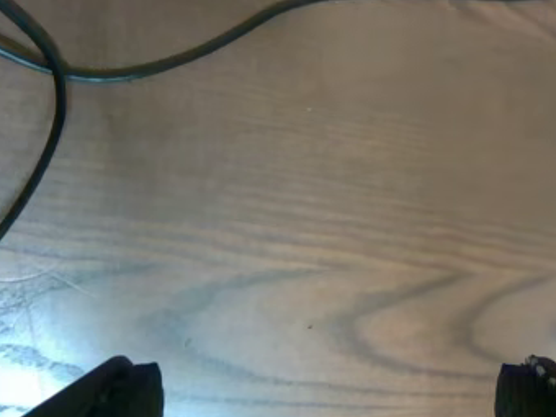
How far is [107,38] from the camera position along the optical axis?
286mm

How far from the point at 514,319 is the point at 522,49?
20.2 centimetres

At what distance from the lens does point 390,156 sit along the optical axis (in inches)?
13.55

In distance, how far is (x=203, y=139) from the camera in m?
0.306

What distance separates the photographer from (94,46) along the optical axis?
284 millimetres

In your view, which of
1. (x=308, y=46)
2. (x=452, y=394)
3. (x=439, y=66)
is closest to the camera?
(x=308, y=46)

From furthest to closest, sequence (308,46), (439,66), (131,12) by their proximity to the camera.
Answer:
(439,66), (308,46), (131,12)

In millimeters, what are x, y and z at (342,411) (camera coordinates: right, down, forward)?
(43, 133, 348)

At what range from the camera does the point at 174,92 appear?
298mm

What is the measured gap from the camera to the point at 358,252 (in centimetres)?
34.2

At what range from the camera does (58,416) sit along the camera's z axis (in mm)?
75

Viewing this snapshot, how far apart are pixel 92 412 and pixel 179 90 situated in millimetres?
239

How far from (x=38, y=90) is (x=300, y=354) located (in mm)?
209

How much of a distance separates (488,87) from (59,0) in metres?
0.275

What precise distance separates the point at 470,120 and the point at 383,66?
0.254ft

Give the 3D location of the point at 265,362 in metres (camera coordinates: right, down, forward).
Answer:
(-0.007, 0.094, 0.328)

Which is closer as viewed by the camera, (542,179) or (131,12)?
(131,12)

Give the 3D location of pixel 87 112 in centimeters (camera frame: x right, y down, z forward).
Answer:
(-9.8, -5.0, 28.6)

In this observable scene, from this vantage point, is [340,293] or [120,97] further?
[340,293]

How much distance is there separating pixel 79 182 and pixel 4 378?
0.106 m

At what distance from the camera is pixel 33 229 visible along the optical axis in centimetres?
28.2

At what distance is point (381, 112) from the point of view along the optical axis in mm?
340

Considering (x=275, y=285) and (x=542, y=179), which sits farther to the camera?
(x=542, y=179)
